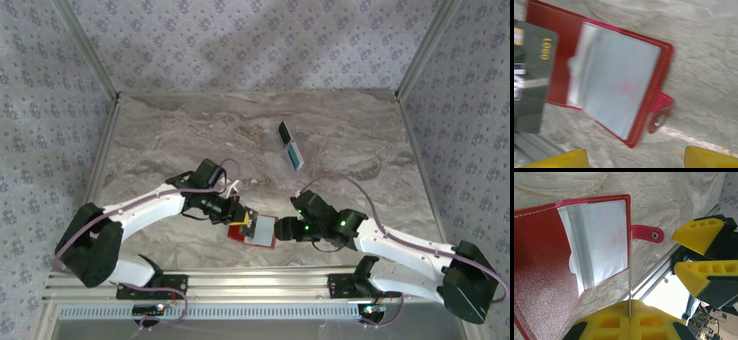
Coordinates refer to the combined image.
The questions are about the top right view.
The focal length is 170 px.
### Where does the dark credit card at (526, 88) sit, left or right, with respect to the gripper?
Looks like left.

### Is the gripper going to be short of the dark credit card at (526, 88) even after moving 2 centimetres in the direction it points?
yes

